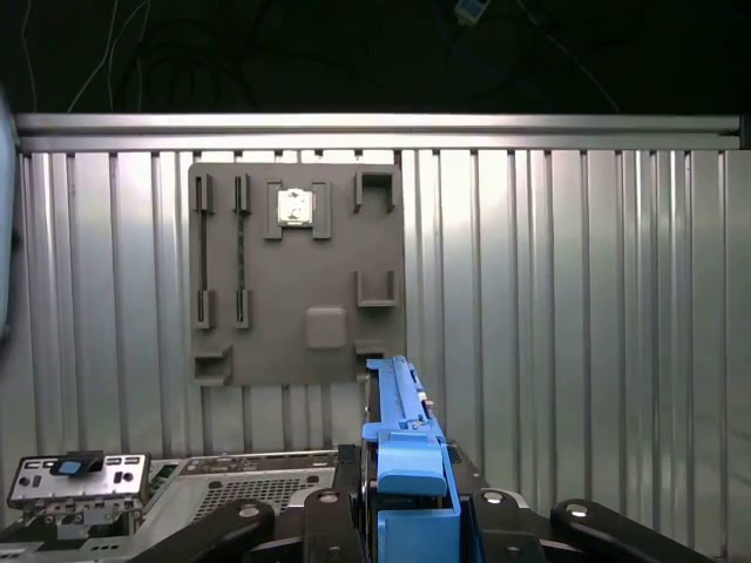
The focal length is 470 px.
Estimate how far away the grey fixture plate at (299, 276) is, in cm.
46.1
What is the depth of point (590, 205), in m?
0.494
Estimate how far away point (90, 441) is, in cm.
45.3
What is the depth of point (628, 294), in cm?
50.1
